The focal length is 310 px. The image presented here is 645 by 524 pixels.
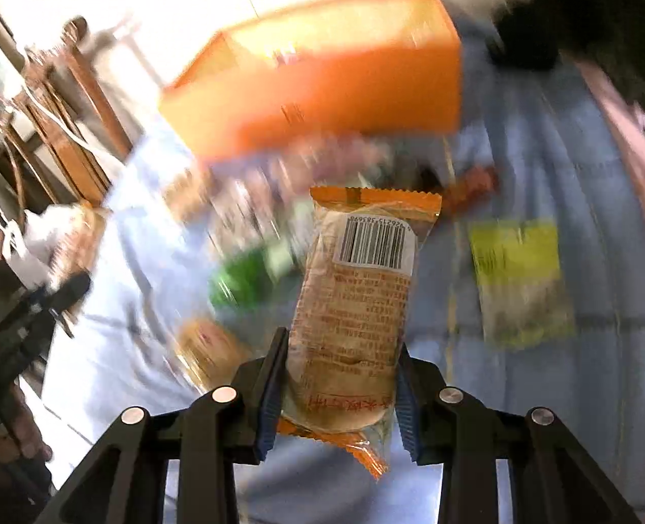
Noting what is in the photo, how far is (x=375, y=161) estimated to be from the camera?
0.257 metres

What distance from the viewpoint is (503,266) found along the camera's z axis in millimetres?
201

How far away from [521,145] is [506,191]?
0.217ft

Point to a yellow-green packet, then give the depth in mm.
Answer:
[516,282], 194 mm

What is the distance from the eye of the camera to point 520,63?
0.942 ft

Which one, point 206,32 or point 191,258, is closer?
point 191,258

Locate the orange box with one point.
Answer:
[327,98]

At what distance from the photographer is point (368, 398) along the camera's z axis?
0.091m

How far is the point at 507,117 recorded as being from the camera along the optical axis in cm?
26.6

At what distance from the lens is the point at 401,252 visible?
102 millimetres

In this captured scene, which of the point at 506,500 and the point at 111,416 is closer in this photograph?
the point at 506,500

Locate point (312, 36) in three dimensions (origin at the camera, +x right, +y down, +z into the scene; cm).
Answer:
(-1.9, -32.0, 36.3)

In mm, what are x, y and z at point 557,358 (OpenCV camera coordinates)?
(161, 69, 165)

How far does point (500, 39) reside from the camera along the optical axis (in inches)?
10.97

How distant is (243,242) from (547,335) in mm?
239

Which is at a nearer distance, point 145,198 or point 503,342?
point 503,342

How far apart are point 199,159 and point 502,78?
400mm

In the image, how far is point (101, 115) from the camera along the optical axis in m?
0.440

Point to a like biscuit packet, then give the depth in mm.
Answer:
(358, 297), 100 mm

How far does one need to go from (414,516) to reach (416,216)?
0.636 ft
